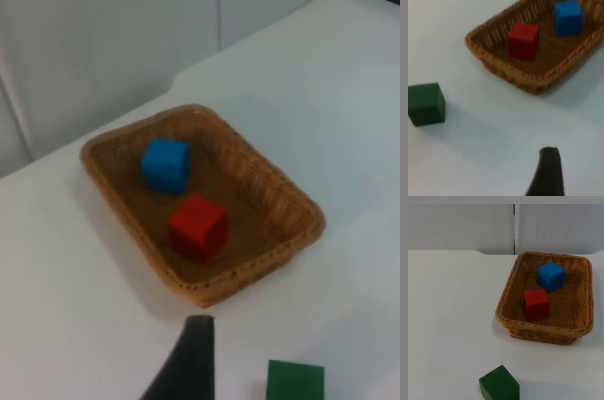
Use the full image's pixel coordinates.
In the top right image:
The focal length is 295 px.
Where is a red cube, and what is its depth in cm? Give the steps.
Pixel: (523, 40)
Edge pixels: (521, 59), (524, 24)
Size in pixels = √((524 − 521)² + (59 − 24)²) = 35 px
Actual size ≈ 6.7 cm
Distance from the camera = focal length × actual size / size in pixels = 295 × 6.7 / 35 = 56.5 cm
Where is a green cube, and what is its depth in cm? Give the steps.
Pixel: (425, 103)
Edge pixels: (422, 84), (427, 124)
Size in pixels = √((427 − 422)² + (124 − 84)²) = 40 px
Actual size ≈ 6.5 cm
Distance from the camera = focal length × actual size / size in pixels = 295 × 6.5 / 40 = 47.9 cm
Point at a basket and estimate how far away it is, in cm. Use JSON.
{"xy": [492, 59], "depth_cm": 49.7}
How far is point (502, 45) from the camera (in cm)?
60.2
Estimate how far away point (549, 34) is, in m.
0.63
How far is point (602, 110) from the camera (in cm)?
49.7
